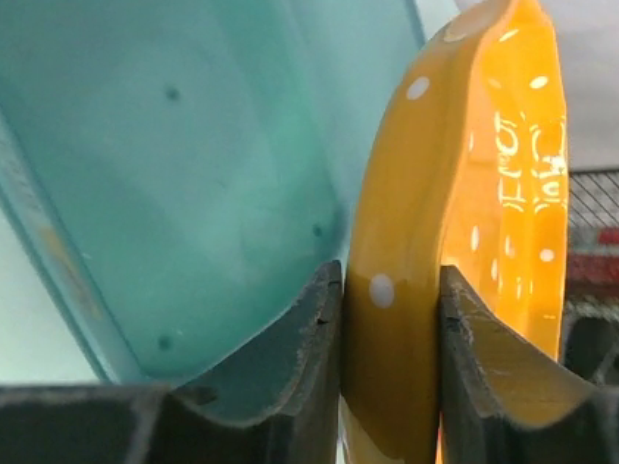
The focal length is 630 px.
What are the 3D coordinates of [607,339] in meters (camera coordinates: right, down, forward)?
(0.208, 0.076, 0.419)

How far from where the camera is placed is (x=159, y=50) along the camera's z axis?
0.354 m

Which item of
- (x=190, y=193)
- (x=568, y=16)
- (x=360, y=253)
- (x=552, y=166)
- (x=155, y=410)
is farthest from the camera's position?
(x=568, y=16)

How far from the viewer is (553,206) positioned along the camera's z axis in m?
0.234

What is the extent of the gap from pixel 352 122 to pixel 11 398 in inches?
15.63

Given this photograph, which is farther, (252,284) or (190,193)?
(252,284)

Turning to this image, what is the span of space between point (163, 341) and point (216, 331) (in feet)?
0.112

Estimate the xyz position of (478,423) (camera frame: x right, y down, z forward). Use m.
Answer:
(0.018, 0.021, 0.067)

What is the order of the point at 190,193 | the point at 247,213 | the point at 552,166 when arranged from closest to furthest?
the point at 552,166 < the point at 190,193 < the point at 247,213

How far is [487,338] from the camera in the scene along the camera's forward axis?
0.316 ft

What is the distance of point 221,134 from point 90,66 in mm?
82

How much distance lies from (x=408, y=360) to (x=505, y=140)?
121 mm

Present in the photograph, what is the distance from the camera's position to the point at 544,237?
0.773 feet

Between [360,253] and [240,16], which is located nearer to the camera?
[360,253]

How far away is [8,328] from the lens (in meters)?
0.307

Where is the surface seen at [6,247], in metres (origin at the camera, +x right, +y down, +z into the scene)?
(-0.134, 0.006, 0.306)

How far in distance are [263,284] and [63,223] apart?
0.418 feet

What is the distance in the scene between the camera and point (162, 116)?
0.355 m

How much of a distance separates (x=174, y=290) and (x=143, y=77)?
11.6 centimetres

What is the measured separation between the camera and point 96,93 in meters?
0.332

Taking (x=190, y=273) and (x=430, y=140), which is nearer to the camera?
(x=430, y=140)

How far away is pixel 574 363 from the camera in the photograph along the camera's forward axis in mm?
415

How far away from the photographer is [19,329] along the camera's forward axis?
1.016ft
